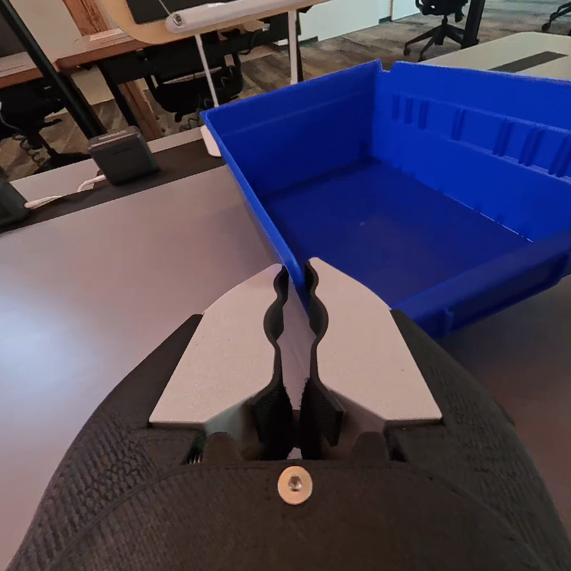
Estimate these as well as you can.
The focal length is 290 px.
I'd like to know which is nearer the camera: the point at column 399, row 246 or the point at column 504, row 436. Pretty sure it's the point at column 504, row 436.
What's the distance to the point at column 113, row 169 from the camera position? Estimated at 17.4 inches.
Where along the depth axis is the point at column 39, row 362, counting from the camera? Around 10.1 inches.
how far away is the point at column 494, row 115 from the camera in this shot 8.7 inches or so.
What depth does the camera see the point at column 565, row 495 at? 5.5 inches from the camera.
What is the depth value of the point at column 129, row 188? Approximately 17.6 inches.
